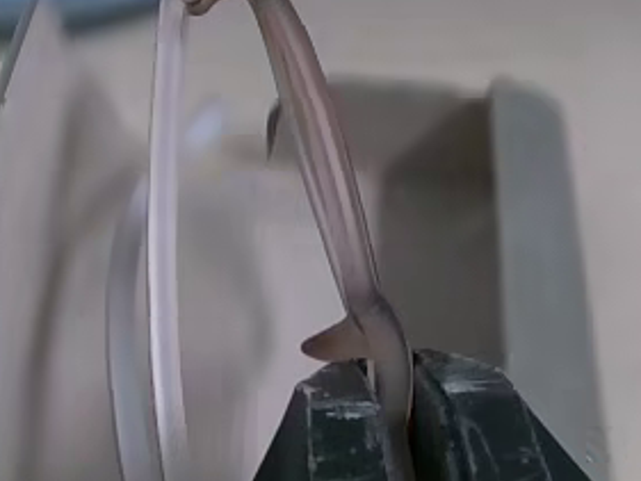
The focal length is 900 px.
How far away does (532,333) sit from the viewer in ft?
0.429

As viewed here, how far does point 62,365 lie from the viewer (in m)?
0.152

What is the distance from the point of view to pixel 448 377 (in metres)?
0.085

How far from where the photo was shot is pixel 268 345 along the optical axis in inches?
6.16

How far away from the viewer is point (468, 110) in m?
0.173

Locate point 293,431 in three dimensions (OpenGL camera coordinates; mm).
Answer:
(-2, -17, -79)

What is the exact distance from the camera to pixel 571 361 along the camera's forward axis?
13.1cm

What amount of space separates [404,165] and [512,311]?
0.053 meters

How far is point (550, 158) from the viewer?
0.154 m

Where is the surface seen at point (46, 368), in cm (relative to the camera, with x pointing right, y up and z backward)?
(-4.6, -2.2, -15.1)

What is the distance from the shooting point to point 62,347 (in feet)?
0.505

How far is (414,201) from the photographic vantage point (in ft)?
0.574

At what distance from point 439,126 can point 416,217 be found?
0.018m

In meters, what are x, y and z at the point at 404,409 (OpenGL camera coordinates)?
(0.008, -0.017, -0.087)
